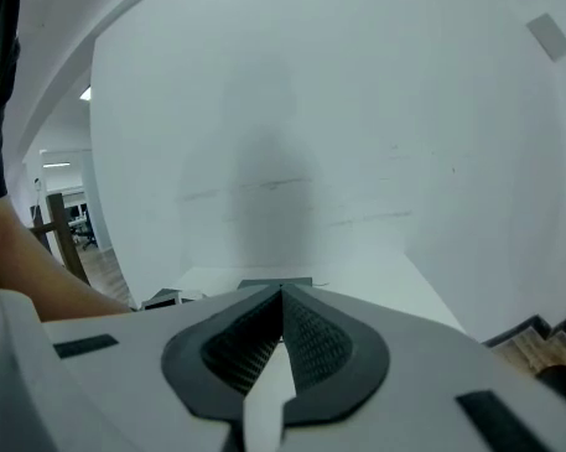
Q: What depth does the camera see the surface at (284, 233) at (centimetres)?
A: 62 cm or so.
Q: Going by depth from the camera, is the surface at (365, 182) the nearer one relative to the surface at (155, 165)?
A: Yes
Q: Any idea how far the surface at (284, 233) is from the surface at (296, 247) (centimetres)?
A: Roughly 6 cm.
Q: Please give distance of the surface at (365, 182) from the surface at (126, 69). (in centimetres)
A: Just about 113 cm.
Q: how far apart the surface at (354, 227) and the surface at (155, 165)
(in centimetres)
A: 78 cm
